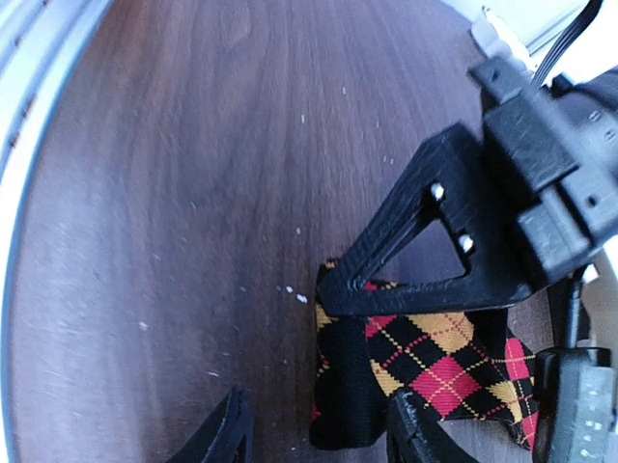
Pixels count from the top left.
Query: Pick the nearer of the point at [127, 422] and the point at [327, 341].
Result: The point at [127, 422] is nearer.
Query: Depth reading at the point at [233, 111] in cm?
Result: About 16.3 cm.
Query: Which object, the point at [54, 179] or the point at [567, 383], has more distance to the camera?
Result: The farther one is the point at [54, 179].
